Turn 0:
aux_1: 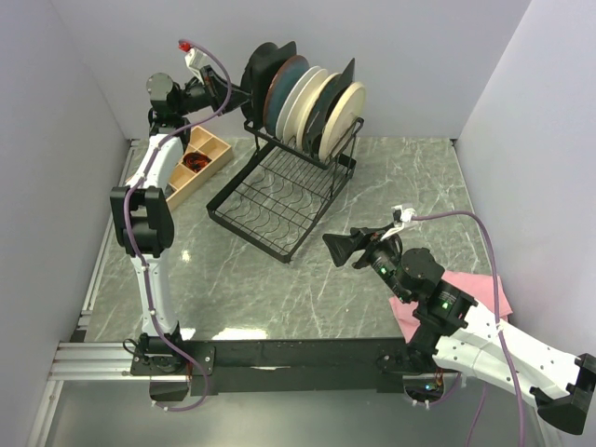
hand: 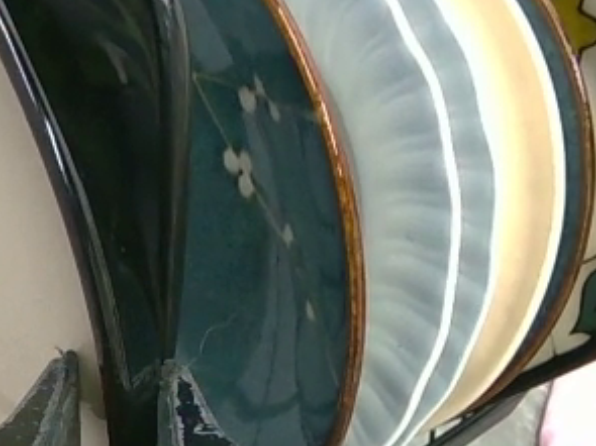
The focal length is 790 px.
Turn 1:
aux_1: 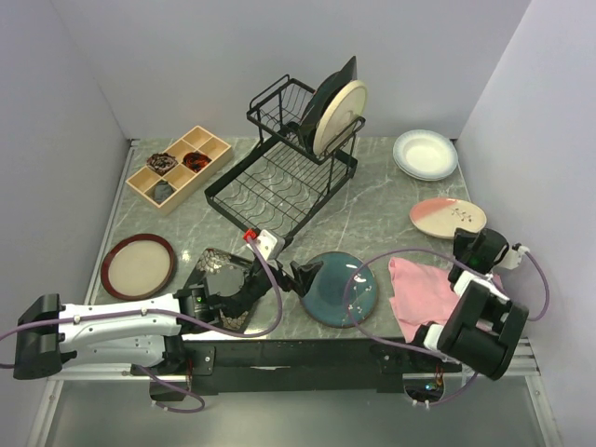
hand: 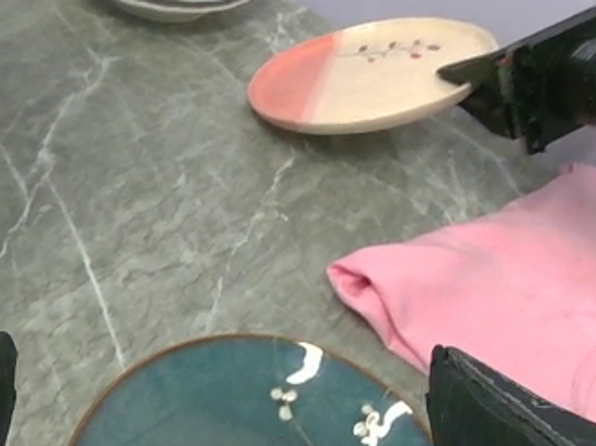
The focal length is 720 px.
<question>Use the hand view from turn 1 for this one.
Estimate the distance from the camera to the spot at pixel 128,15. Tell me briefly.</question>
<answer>Close to 690 millimeters.</answer>
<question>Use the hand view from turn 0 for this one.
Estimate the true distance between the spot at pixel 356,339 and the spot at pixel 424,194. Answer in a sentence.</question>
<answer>I'd say 54 millimeters.</answer>
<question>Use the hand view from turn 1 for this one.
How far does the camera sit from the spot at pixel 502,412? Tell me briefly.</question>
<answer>Estimated at 107 millimeters.</answer>
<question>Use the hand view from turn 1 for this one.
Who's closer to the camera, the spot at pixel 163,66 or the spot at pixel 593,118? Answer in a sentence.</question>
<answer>The nearer one is the spot at pixel 593,118.</answer>
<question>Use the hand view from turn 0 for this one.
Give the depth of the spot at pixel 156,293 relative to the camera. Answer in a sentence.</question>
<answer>I'd estimate 123 millimeters.</answer>
